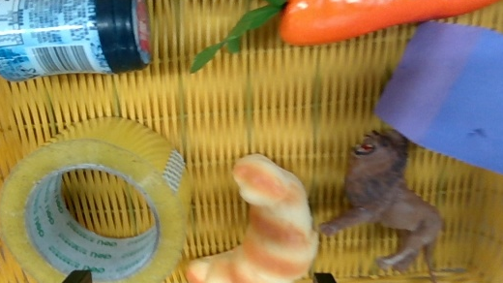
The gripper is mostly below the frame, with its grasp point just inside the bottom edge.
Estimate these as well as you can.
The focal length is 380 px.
Q: Horizontal and vertical move so the jaws point at the purple block? Answer in inches. Roughly is fine. Reply in plain English.
A: You'd go 5 in right and 3 in up.
Q: Need to align with the toy lion: what's my horizontal and vertical correction? Answer in inches. Roughly is fine. Reply in plain English.
A: I'd say 4 in right and 1 in up.
Q: What's the forward offset of the toy lion from the fingertips along the tool axis? Answer in inches. Roughly is fine. Reply in plain English.
A: I'd say 3 in.
Q: What is the fingertip distance to the croissant? Answer in inches. Roughly is fine. Reply in plain English.
A: Around 4 in to the croissant.
